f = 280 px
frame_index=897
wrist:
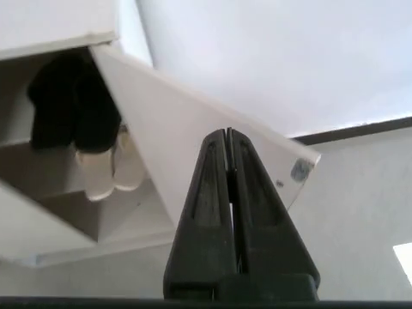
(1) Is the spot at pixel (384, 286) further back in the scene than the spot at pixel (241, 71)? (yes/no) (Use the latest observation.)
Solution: Yes.
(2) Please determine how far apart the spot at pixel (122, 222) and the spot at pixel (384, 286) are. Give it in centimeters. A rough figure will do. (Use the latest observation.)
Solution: Roughly 92 cm.
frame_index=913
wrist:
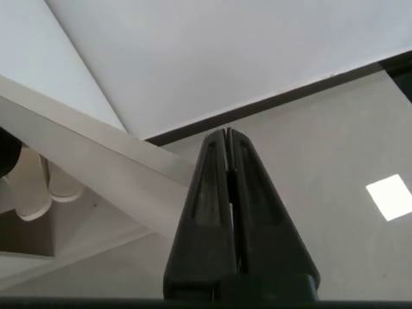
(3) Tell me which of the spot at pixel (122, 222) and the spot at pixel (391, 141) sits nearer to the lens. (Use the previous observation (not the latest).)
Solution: That would be the spot at pixel (122, 222).
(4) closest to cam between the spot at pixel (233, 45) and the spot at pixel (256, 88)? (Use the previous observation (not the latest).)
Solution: Going with the spot at pixel (233, 45).
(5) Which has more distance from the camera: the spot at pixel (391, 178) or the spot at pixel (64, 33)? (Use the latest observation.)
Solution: The spot at pixel (391, 178), by depth.
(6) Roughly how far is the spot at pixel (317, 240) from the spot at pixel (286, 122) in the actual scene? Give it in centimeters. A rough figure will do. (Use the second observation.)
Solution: Best guess: 45 cm.
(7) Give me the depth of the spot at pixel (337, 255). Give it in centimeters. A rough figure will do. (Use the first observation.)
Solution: It's 100 cm away.
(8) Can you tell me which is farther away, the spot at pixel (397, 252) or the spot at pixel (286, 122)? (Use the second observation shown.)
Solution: Farther: the spot at pixel (286, 122)
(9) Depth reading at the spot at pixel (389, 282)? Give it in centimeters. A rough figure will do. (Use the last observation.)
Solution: Approximately 88 cm.
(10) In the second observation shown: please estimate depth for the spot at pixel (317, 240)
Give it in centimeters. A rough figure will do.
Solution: I'd estimate 94 cm.
